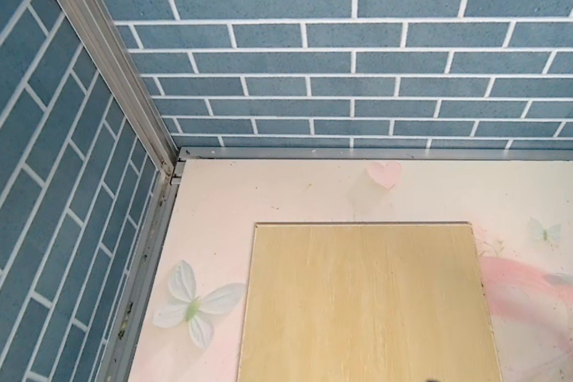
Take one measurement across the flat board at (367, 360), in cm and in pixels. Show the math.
Actual span ≈ 30.1 cm
Opposite edges: (238, 360), (497, 360)
Span in the image = 497 − 238 = 259 px
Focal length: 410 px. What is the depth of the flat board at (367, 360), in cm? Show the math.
Depth = focal length × actual span ÷ span in the image = 410 × 30.1 ÷ 259 = 47.6 cm
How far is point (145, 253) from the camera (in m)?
0.588
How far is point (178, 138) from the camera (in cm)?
67.8
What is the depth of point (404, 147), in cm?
66.5
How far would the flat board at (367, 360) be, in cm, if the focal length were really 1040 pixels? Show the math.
Depth = focal length × actual span ÷ span in the image = 1040 × 30.1 ÷ 259 = 120.9 cm
